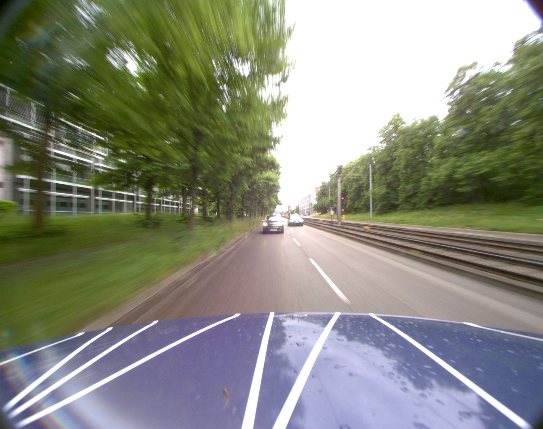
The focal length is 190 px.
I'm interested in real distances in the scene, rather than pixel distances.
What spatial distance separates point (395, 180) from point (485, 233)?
2044cm

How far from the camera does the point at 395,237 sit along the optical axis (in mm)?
12238

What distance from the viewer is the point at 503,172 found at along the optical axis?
58.0 feet

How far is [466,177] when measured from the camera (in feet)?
67.4

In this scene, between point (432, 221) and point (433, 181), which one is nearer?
point (432, 221)

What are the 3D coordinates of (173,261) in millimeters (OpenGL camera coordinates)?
(-2763, -1330, -5476)

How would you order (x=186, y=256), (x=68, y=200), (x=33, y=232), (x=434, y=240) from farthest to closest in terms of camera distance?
(x=68, y=200) > (x=434, y=240) > (x=33, y=232) > (x=186, y=256)

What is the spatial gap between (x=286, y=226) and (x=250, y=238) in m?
10.9

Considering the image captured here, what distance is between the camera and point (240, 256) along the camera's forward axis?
7926mm

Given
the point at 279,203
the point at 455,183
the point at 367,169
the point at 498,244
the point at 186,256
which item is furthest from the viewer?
the point at 279,203

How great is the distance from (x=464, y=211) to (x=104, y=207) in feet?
175

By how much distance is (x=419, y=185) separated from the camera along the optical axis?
29139 mm

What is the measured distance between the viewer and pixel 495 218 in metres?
17.8

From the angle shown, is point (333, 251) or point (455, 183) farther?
point (455, 183)

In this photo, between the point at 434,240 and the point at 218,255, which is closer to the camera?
the point at 218,255

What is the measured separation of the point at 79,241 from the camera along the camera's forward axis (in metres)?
8.32

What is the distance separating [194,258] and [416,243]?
35.1ft

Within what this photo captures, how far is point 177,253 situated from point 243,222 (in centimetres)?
1263

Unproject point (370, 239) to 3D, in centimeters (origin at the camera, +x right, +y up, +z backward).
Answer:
(625, -158, -1212)

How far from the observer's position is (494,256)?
6769mm

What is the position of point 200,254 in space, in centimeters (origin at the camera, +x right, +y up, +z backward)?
(-236, -131, -645)

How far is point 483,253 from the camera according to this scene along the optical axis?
7166mm

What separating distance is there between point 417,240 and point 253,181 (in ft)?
48.3
